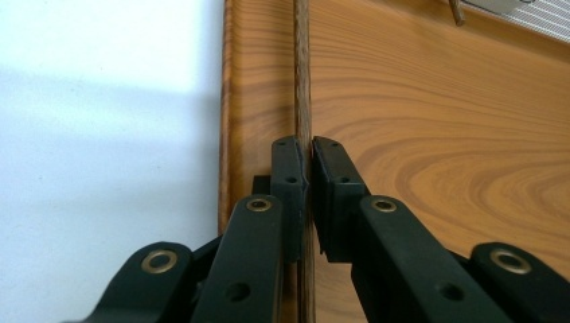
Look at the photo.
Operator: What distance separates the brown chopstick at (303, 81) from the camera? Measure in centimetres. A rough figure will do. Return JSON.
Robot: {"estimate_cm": 11}
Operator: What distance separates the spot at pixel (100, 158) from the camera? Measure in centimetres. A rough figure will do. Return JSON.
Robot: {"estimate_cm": 9}
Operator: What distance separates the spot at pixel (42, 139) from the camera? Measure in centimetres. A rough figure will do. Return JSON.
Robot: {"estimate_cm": 9}
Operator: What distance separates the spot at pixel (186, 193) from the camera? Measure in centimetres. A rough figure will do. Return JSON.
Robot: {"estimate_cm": 10}
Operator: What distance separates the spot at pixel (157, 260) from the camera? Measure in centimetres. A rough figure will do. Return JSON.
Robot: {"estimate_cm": 6}
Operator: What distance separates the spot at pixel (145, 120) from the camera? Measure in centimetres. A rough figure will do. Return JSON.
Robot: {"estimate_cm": 10}
